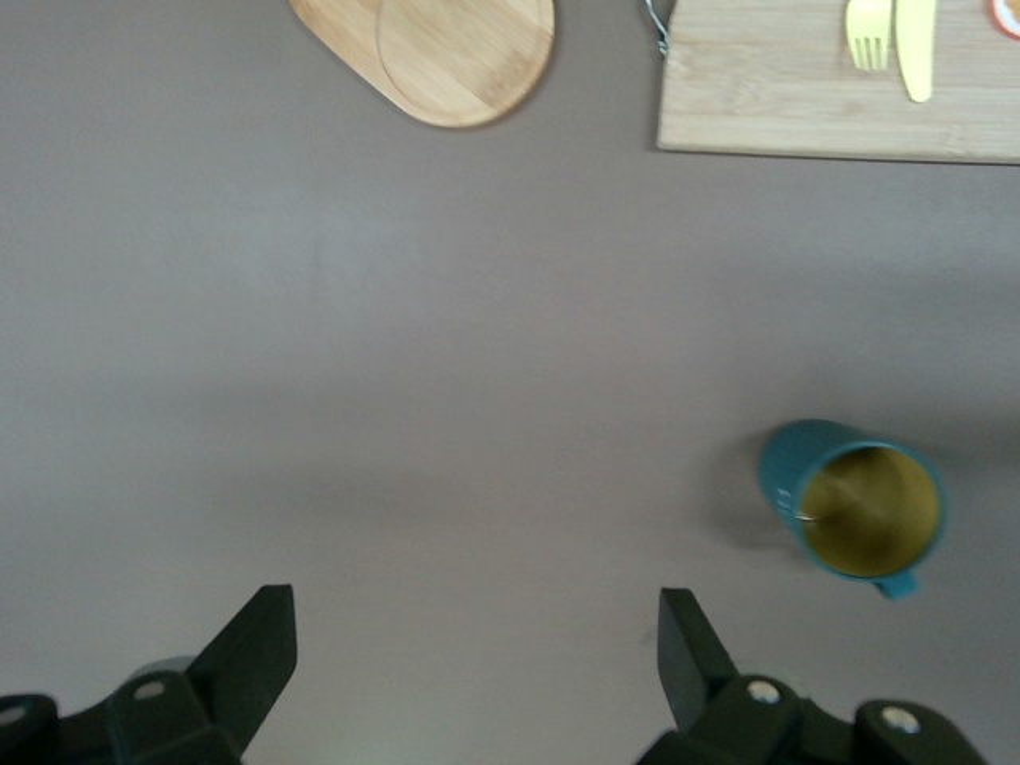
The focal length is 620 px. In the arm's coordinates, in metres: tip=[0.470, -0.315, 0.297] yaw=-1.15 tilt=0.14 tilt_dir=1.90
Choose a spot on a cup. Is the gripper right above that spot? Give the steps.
Cup: at (853, 506)
Spot straight below the gripper: (558, 440)
Gap right in the picture: about 0.205 m
Gap up in the picture: about -0.044 m
Picture right, in the arm's axes = (cos(yaw), sin(yaw)) = (cos(-1.15), sin(-1.15)) = (0.408, -0.913)
Picture up, in the arm's axes = (-sin(yaw), cos(yaw)) = (0.913, 0.408)
Move = gap right * picture right + gap up * picture up = 0.205 * (0.408, -0.913) + (-0.044) * (0.913, 0.408) = (0.043, -0.205) m
Target = tip + move = (0.470, -0.315) + (0.043, -0.205) = (0.513, -0.520) m
Length of the move = sqrt(0.043^2 + (-0.205)^2) = 0.209 m
Lined up (within 0.02 m)? 0.209 >= 0.02, so no
